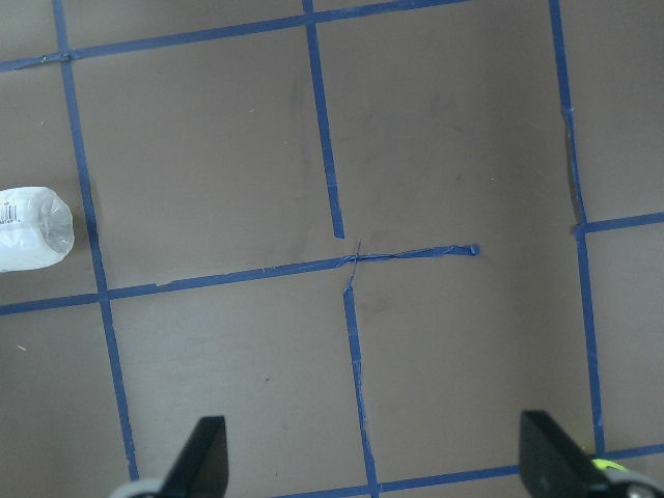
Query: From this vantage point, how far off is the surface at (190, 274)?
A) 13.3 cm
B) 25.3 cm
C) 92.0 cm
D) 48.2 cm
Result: D
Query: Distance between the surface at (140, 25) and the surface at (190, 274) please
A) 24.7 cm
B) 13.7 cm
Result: A
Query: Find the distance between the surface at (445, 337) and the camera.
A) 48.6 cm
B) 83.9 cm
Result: A
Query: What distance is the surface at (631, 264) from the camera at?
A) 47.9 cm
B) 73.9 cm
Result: A
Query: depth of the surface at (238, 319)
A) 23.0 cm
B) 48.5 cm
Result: B
